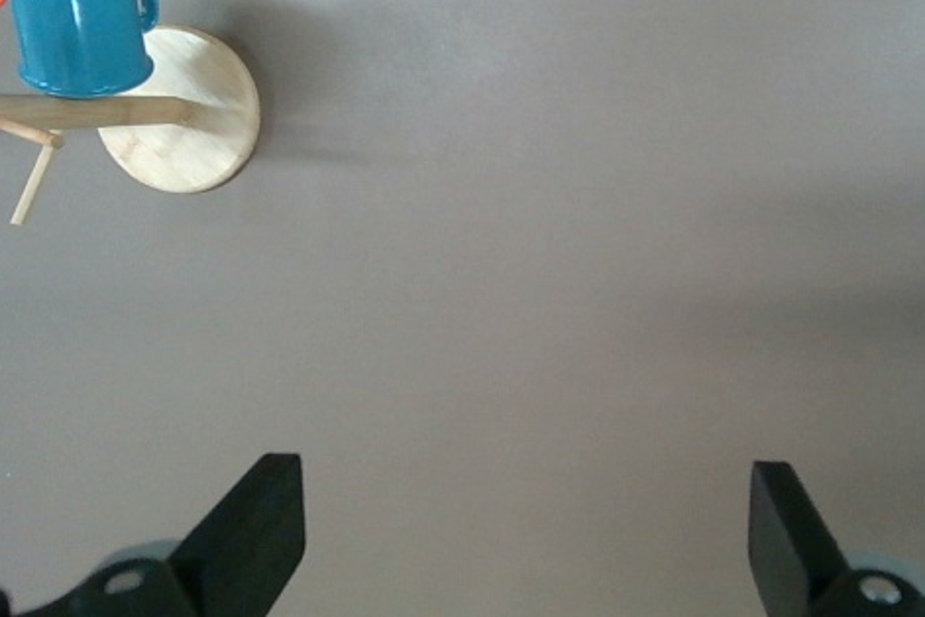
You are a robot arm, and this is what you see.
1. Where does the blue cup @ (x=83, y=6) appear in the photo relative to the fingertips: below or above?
Above
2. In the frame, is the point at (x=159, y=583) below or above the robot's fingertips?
Below
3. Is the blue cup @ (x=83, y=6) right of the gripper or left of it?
Left
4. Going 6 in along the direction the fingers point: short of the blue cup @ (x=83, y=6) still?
Yes
